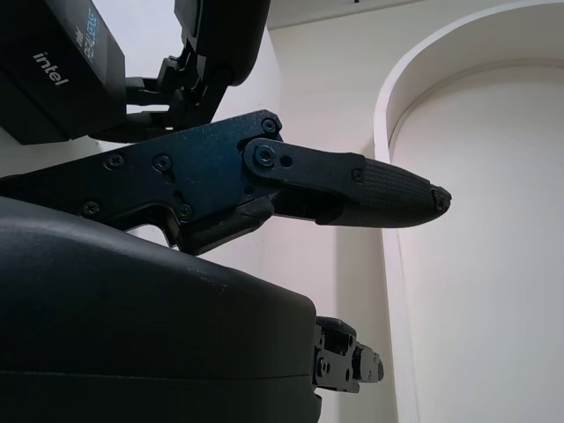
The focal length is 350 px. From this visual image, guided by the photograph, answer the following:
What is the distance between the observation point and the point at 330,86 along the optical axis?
1.269 m

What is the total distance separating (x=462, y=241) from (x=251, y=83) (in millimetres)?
622

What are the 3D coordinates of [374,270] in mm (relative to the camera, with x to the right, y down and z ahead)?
(225, 156, 921)

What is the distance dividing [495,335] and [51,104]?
83.9 cm

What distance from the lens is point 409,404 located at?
58.3 centimetres

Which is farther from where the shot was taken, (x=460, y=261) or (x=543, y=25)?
(x=543, y=25)

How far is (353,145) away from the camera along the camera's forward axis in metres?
1.123

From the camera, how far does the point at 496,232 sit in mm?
836

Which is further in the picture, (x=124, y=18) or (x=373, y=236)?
(x=373, y=236)

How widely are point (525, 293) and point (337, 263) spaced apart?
0.436 m

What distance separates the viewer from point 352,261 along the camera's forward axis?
94.7 cm

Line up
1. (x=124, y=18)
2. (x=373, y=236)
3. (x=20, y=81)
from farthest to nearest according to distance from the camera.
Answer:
(x=373, y=236)
(x=124, y=18)
(x=20, y=81)

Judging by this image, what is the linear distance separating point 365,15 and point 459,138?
76.9 cm

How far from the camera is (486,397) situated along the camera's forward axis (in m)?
0.674

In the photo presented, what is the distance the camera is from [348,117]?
1182 mm

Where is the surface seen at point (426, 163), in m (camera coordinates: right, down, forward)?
(0.400, -0.143, 1.009)

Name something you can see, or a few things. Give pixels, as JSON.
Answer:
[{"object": "box", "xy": [52, 70]}]

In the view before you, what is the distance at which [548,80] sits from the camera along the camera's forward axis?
102.3cm
